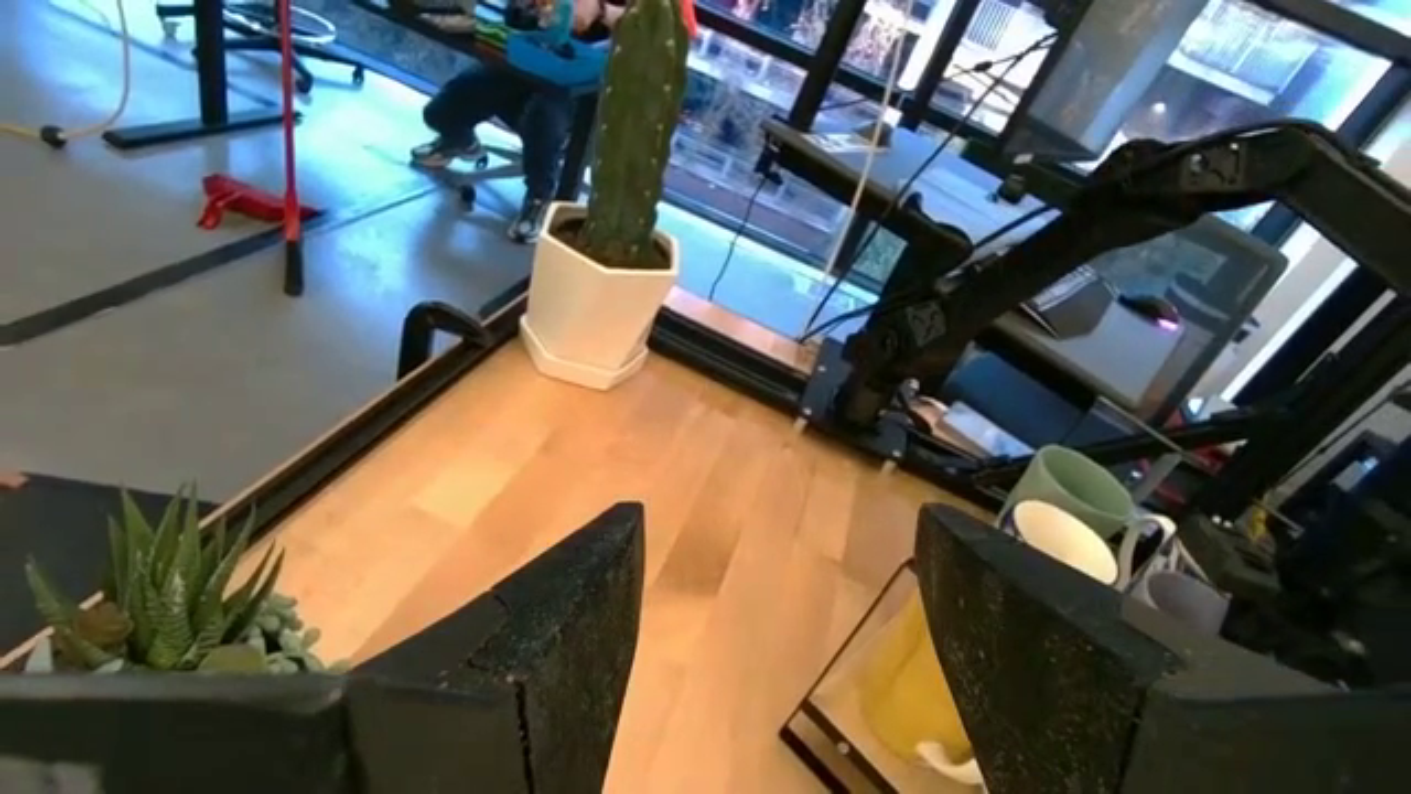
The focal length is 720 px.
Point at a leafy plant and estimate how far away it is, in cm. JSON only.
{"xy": [164, 625], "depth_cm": 30.5}
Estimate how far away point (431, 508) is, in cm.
52.9
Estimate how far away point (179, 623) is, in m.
0.309
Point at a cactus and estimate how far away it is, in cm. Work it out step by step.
Location: (644, 84)
Endpoints: (598, 128), (670, 136)
Apparent size = √((670 - 598)² + (136 - 128)²) = 72 px
True size ≈ 6.2 cm
Depth = focal length × true size / apparent size = 720 × 6.2 / 72 = 62.0 cm
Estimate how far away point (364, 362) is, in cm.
192.1
